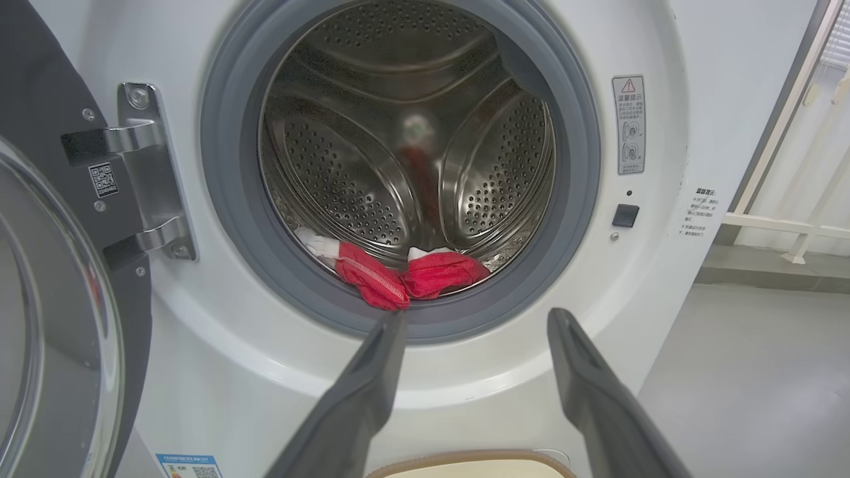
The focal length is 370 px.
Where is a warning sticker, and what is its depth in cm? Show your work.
Location: (626, 84)
Opposite edges: (627, 76), (634, 173)
Apparent size = √((634 - 627)² + (173 - 76)²) = 97 px
Physical size ≈ 7.9 cm
Distance from the camera = focal length · physical size / apparent size = 370 · 7.9 / 97 = 30.1 cm
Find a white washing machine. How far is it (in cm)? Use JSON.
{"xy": [317, 114], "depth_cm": 53.3}
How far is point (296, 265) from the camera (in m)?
0.356
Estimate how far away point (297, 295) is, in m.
0.345
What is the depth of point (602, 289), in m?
0.377
